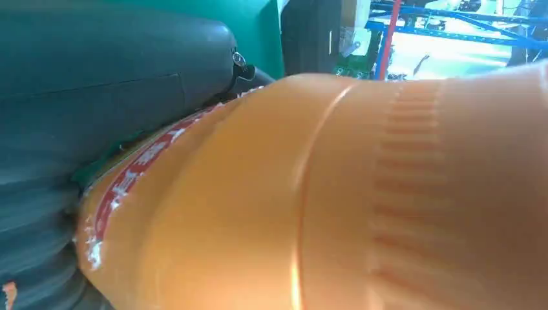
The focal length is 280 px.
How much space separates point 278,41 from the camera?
686mm

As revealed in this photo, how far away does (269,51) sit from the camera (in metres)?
0.652

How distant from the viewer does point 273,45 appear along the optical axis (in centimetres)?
66.8

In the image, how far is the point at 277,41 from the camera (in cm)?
68.2
